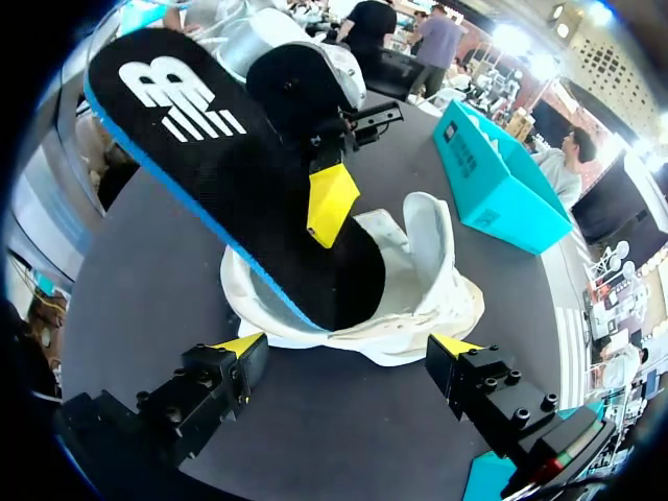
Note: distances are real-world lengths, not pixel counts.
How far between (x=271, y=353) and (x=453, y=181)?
1.515 feet

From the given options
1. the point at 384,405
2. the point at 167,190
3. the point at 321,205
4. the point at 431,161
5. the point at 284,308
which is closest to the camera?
the point at 321,205

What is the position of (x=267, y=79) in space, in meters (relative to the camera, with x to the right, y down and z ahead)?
(-0.058, -0.127, 0.111)

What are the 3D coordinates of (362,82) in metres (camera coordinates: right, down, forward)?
(0.016, -0.200, 0.195)

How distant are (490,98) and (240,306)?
491.3 centimetres

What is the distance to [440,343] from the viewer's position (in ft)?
0.30

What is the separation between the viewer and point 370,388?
206 mm

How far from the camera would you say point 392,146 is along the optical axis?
447mm

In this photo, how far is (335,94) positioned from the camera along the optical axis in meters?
0.13

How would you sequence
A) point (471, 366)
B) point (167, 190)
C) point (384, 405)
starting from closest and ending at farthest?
point (471, 366)
point (384, 405)
point (167, 190)

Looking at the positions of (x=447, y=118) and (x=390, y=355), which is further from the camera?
(x=447, y=118)

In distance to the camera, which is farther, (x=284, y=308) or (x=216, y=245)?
(x=216, y=245)

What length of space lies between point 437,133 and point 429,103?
154.8 centimetres

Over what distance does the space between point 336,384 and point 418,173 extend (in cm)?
40.4

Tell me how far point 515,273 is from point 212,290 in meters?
0.52

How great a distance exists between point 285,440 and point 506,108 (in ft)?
15.72

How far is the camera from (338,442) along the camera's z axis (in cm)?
16.8

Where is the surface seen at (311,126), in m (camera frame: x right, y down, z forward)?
(-0.028, -0.099, 0.146)

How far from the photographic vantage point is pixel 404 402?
0.20 m

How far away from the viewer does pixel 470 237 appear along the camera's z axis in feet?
1.20

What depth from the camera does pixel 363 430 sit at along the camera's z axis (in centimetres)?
18.0

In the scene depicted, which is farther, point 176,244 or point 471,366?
point 176,244

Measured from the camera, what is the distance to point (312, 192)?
111 mm
